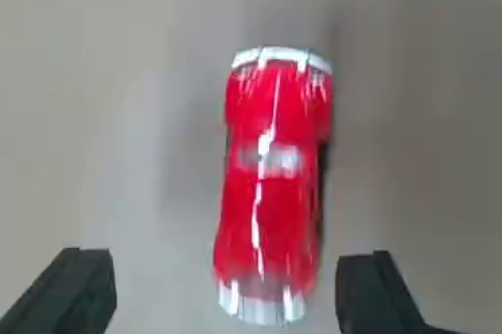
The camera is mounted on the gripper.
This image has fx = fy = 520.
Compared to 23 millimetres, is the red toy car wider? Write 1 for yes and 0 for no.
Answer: 1
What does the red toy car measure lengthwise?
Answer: 118 millimetres.
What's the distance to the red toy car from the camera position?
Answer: 214 millimetres.
